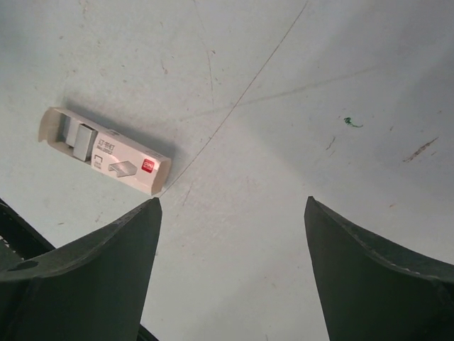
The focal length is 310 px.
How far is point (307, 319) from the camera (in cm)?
24.1
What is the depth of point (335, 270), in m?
0.106
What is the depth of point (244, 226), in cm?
23.3
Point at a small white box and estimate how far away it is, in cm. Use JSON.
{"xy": [123, 159], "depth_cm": 21.8}
